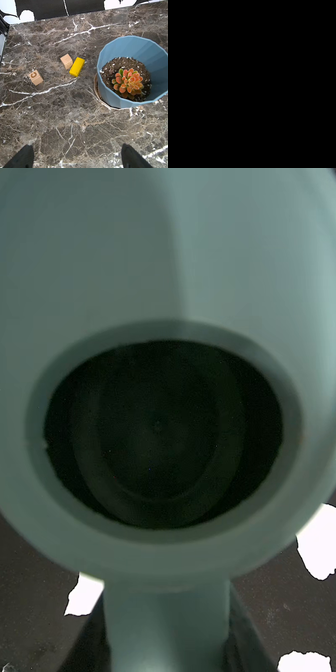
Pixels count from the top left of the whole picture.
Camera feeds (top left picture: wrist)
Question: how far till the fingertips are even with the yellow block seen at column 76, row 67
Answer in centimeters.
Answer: 27.6

